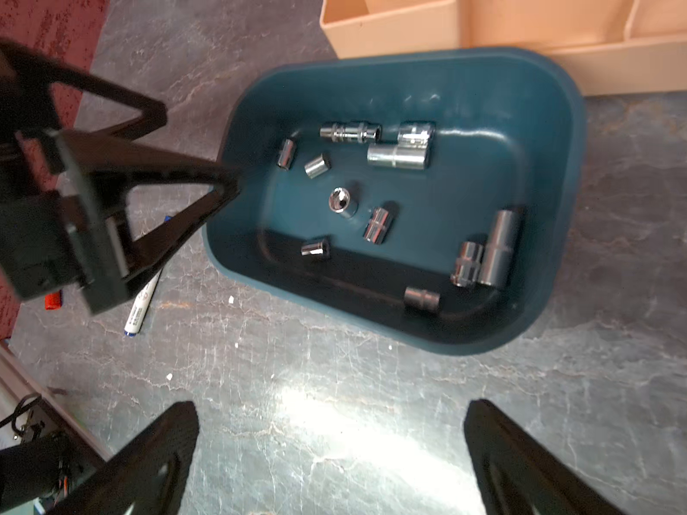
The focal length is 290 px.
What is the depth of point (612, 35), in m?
0.171
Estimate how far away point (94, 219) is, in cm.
10.9
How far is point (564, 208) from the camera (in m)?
0.146
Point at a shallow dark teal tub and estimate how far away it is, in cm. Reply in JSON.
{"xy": [499, 99], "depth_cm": 19.0}
